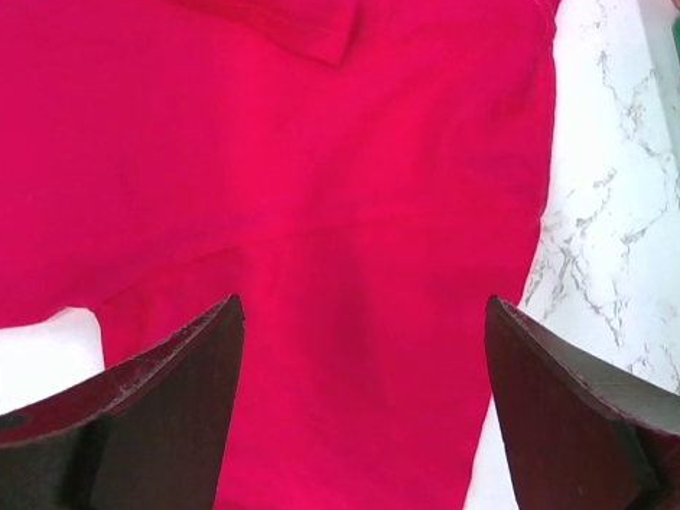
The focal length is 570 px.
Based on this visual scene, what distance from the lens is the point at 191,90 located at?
0.273 m

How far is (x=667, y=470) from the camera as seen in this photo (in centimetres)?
5.8

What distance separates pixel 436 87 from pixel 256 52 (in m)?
0.093

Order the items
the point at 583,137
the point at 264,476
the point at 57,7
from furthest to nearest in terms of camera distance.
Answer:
the point at 583,137
the point at 57,7
the point at 264,476

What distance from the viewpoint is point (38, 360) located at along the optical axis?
0.821ft

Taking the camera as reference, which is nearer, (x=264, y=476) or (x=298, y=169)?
(x=264, y=476)

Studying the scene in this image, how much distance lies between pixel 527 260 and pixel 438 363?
6.9 centimetres

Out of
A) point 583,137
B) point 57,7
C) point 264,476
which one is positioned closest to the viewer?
point 264,476

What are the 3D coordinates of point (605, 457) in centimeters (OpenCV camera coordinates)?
(3.5, 2.7, 7.3)

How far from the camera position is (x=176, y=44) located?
0.904 feet

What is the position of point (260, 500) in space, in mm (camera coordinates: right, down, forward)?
(-34, 106, 249)

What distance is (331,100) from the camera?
0.922 ft

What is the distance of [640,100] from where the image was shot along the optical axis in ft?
1.002

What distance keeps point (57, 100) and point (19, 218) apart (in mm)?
58

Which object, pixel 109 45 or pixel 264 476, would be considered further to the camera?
pixel 109 45

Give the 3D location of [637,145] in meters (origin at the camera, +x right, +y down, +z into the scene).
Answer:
(0.165, -0.061, 0.301)

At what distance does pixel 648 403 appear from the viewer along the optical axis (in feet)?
0.259

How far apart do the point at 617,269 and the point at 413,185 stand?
4.59 inches

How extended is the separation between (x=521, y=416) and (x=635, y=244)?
0.217m

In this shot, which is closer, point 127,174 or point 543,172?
point 127,174

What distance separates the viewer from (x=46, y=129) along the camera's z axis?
10.34 inches

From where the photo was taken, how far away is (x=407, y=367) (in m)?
0.265

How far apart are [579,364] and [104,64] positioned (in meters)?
0.256
